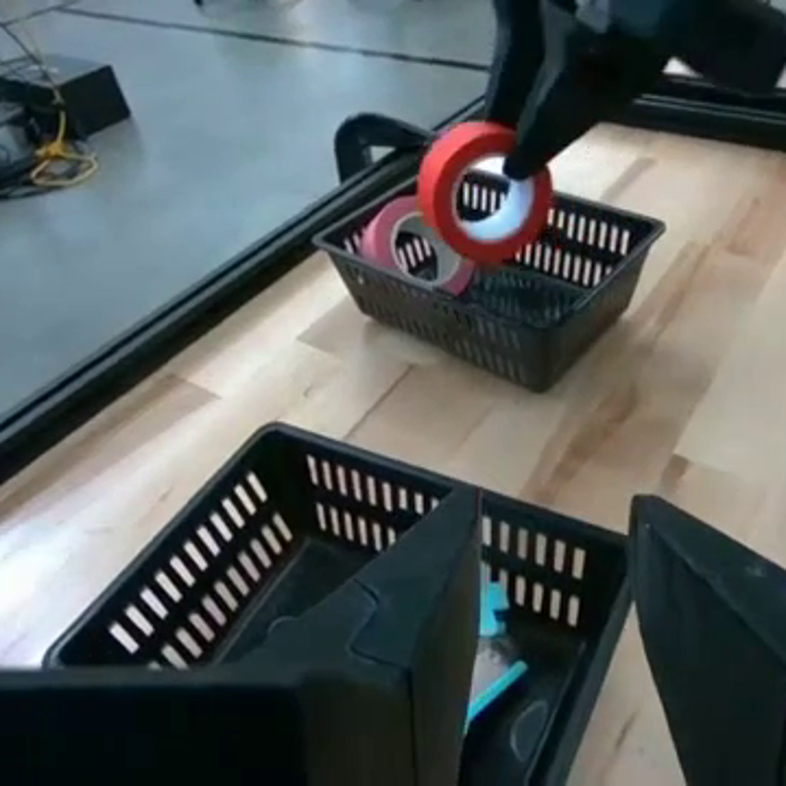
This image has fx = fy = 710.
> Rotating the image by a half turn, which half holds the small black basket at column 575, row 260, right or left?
Left.
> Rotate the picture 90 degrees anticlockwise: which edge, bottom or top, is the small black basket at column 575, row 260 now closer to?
Top.
